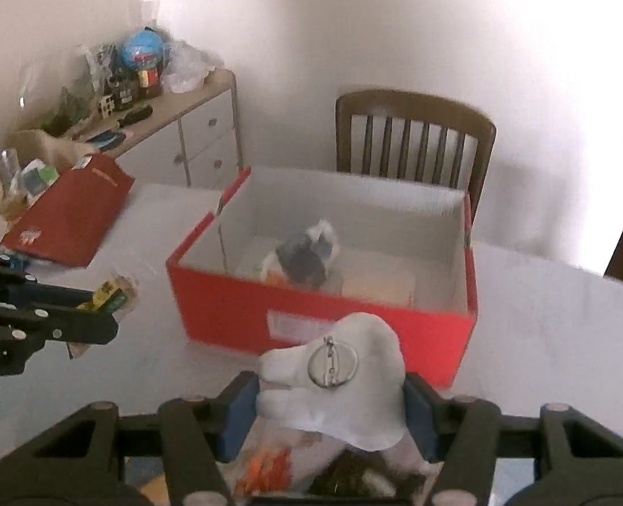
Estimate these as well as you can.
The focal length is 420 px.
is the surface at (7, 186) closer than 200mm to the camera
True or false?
False.
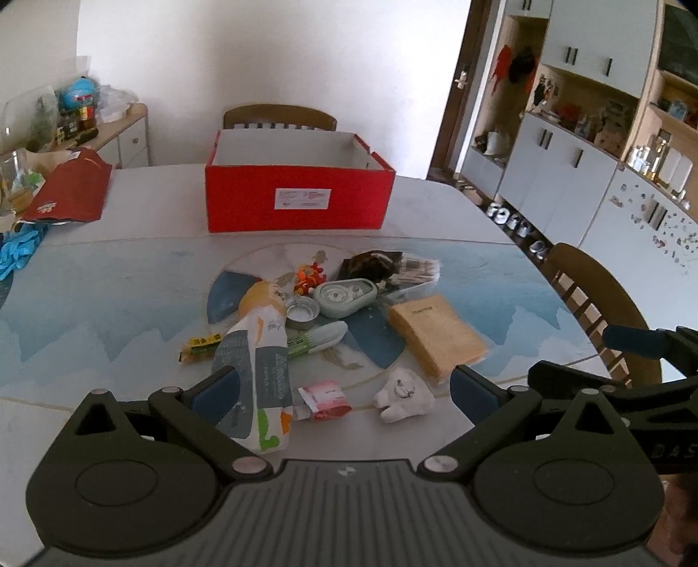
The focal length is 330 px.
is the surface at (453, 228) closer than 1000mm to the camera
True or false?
True.
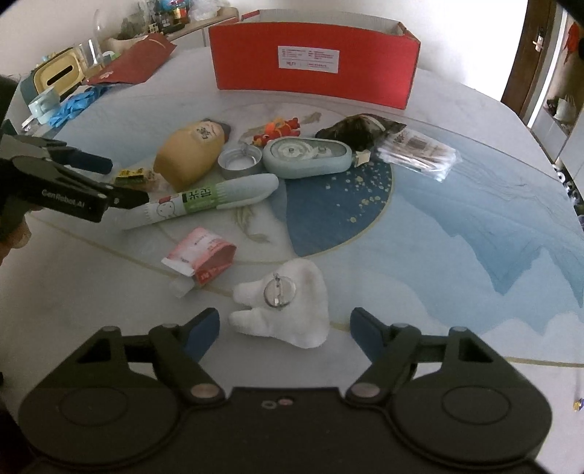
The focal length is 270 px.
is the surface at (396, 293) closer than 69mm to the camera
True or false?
False.
